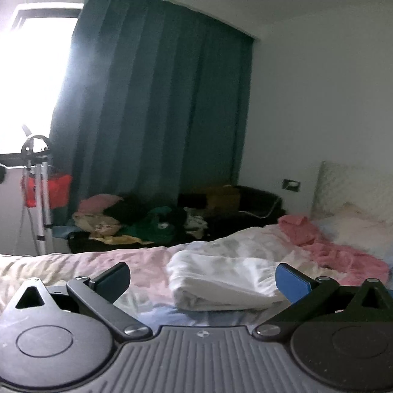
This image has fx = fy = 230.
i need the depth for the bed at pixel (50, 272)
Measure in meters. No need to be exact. 0.6 m
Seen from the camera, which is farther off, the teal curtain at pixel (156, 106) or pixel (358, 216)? the teal curtain at pixel (156, 106)
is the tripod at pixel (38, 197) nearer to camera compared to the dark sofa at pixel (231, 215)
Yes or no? yes
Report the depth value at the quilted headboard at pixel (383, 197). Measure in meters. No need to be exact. 1.1 m
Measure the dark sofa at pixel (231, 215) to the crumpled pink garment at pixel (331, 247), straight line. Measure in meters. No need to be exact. 0.8 m
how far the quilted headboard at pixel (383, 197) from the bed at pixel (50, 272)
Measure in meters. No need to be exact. 1.8 m
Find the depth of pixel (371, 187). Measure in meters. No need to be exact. 1.2 m
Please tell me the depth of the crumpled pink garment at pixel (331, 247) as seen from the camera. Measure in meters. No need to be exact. 1.0 m
